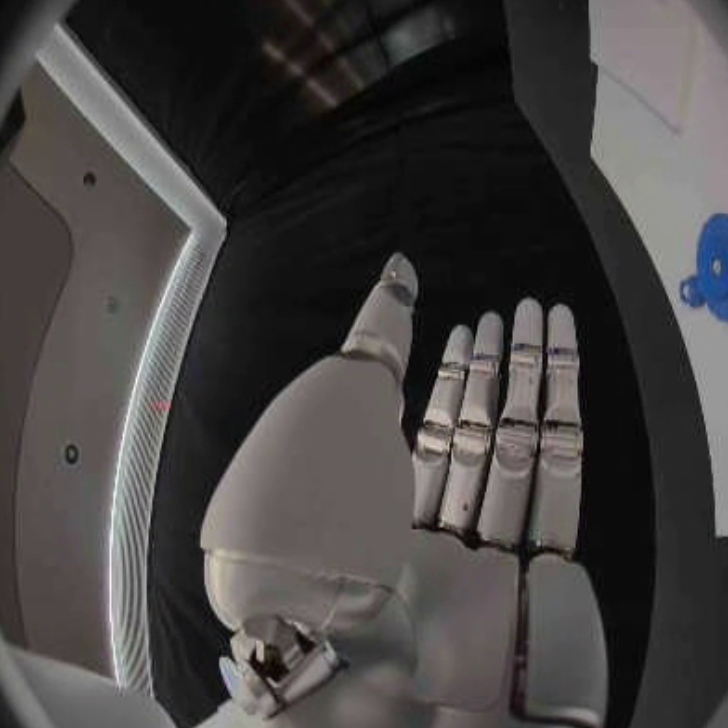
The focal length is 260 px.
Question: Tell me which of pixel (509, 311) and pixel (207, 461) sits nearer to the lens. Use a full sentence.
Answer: Of pixel (509, 311) and pixel (207, 461), the lower depth value goes to pixel (509, 311).

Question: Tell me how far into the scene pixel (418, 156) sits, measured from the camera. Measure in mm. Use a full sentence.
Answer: In this image, the depth of pixel (418, 156) is roughly 881mm.

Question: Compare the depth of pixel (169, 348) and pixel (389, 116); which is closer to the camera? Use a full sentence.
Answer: Between pixel (169, 348) and pixel (389, 116), the one closer to the camera is pixel (389, 116).

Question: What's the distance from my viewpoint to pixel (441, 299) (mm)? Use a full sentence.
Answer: From the lens, pixel (441, 299) is about 660mm away.

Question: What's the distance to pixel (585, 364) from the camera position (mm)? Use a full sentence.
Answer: Measured from the camera, pixel (585, 364) is 415mm away.

